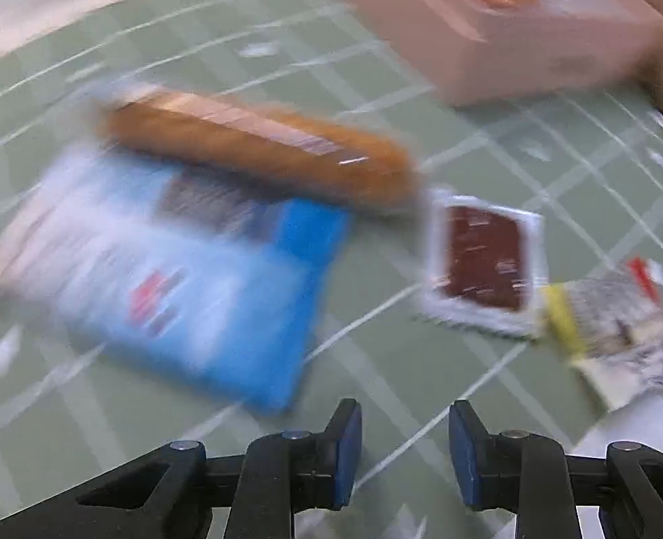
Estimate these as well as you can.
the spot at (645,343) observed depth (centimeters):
20.4
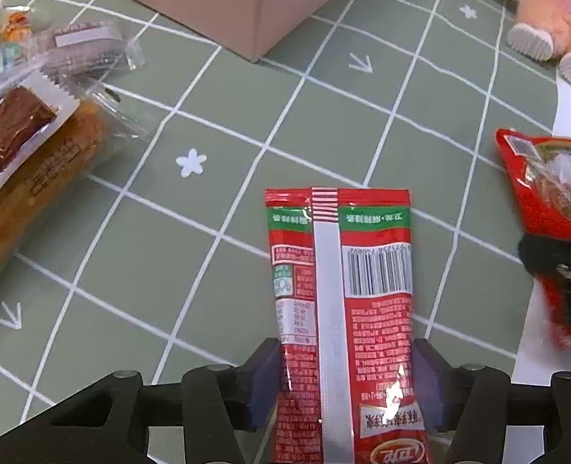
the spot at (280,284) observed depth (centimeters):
15.5
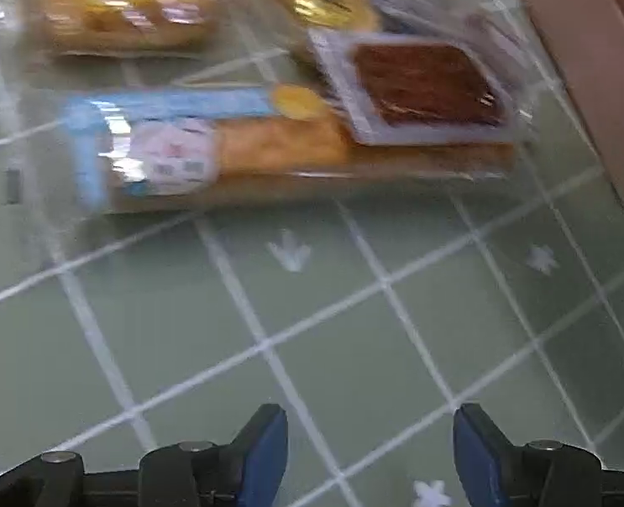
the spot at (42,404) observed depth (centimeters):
15.7
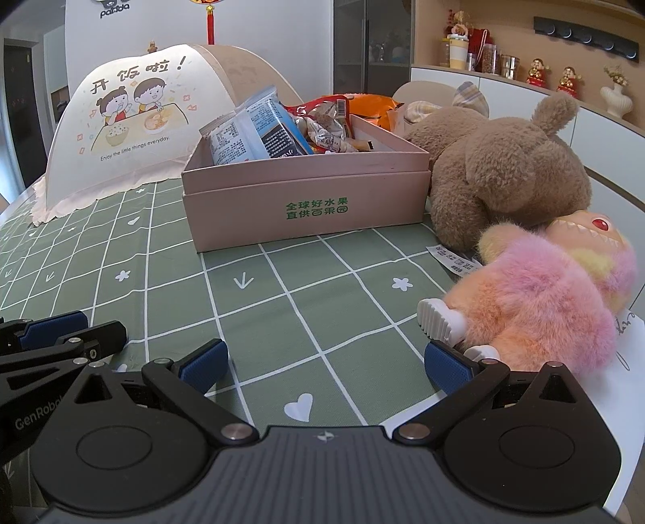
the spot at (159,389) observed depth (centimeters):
6.6
